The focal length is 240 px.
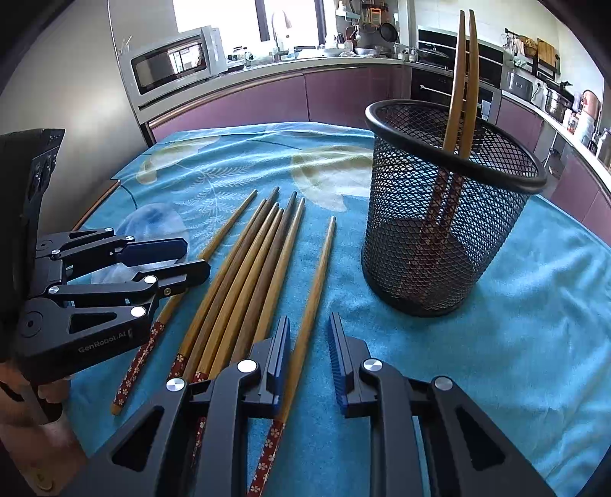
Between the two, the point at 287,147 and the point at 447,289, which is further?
the point at 287,147

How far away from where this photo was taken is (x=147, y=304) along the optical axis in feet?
0.33

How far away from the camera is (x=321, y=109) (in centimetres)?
103.5

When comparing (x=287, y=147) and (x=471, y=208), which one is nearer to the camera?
(x=471, y=208)

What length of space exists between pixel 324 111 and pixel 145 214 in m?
1.16

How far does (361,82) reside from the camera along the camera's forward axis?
1148mm

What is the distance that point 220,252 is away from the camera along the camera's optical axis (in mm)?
172

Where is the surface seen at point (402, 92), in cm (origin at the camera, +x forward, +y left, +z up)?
(159.1, -88.4, 158.3)

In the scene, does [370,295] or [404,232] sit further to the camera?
[370,295]

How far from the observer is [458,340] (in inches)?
4.35

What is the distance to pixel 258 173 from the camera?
0.23m

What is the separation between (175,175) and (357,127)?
1491 millimetres

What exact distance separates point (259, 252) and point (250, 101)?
83.4 cm

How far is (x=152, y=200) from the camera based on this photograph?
237 millimetres

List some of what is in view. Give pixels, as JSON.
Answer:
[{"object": "microwave", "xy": [172, 65]}, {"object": "black mesh holder", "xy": [439, 229]}]

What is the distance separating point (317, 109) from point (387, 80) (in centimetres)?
98.8

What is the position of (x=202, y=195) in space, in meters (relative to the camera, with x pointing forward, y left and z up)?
(0.223, 0.110, 0.073)

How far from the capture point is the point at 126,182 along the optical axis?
29.1 centimetres
